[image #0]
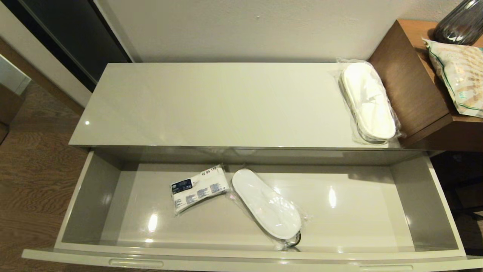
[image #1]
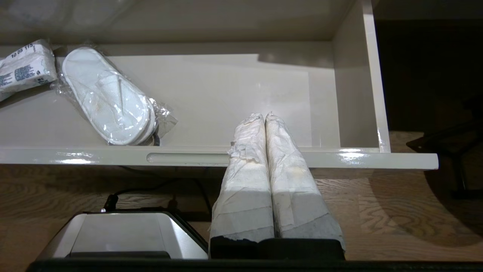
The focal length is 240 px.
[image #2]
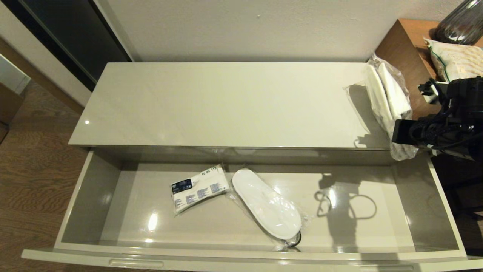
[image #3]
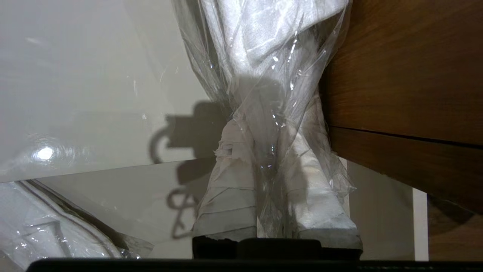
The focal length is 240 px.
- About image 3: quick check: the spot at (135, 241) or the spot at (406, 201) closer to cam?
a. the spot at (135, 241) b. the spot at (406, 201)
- b
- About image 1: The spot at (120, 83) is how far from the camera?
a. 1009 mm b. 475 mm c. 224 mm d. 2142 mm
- b
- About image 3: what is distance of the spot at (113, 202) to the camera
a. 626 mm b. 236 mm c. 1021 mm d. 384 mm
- d
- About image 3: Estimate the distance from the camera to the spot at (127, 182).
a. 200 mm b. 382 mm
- b
